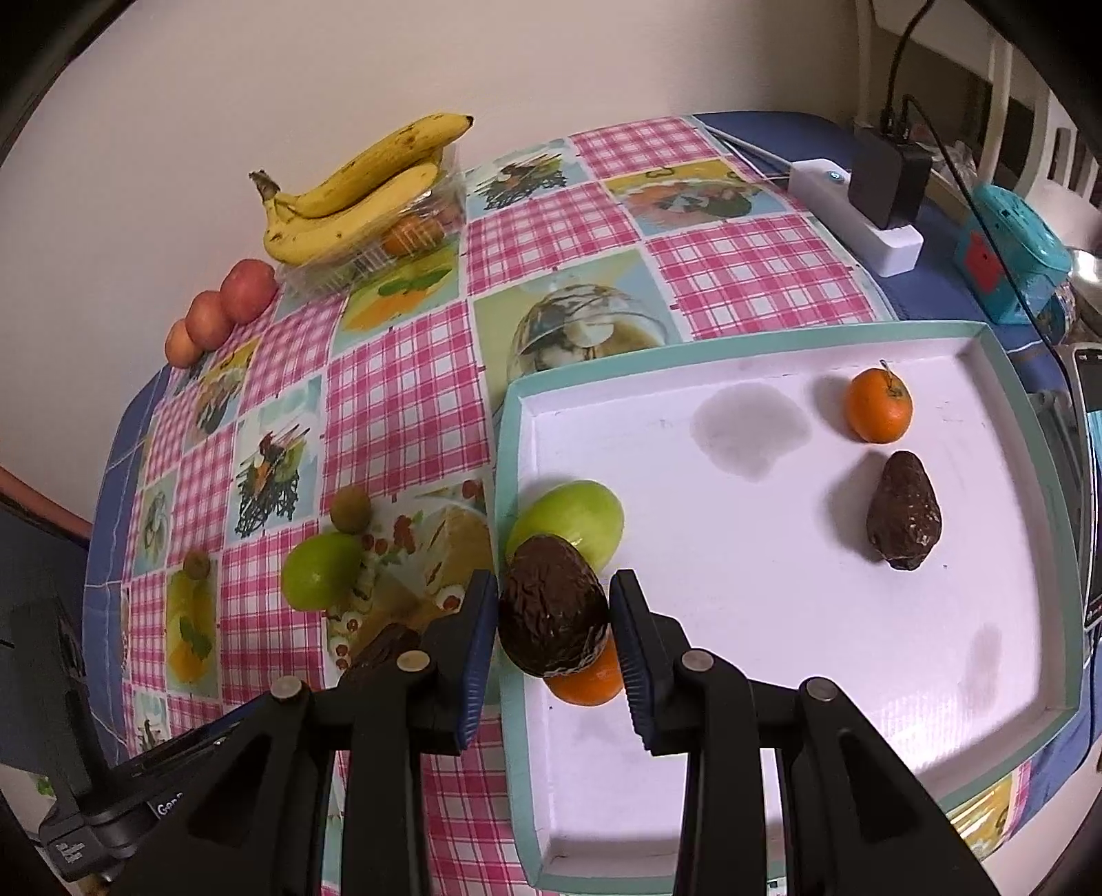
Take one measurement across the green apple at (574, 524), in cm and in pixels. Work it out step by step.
True size: about 4.0 cm
Edges: (517, 517), (622, 531)
Size in the image = sqrt((622 - 517)^2 + (531 - 517)^2) = 106 px
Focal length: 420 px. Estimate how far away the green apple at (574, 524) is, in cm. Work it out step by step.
Depth = focal length * true size / size in the image = 420 * 4.0 / 106 = 15.8 cm
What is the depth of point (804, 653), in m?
0.138
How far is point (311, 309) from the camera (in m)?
0.339
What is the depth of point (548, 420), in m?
0.212
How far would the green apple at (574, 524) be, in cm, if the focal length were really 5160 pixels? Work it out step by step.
Depth = focal length * true size / size in the image = 5160 * 4.0 / 106 = 194.7 cm
